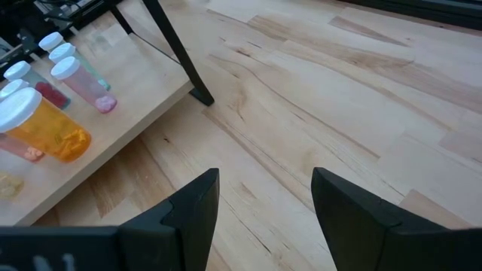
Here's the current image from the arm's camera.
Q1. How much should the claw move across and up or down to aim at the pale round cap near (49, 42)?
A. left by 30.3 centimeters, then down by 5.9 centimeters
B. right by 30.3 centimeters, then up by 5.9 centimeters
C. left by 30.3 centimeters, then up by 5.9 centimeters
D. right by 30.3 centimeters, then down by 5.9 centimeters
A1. C. left by 30.3 centimeters, then up by 5.9 centimeters

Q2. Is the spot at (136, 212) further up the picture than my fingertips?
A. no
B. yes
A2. A. no

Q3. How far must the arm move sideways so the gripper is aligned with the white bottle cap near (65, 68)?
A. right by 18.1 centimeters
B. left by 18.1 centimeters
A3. B. left by 18.1 centimeters

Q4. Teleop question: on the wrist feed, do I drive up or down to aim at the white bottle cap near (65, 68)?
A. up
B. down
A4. A. up

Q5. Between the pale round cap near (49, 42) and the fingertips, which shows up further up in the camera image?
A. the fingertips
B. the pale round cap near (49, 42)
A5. B. the pale round cap near (49, 42)

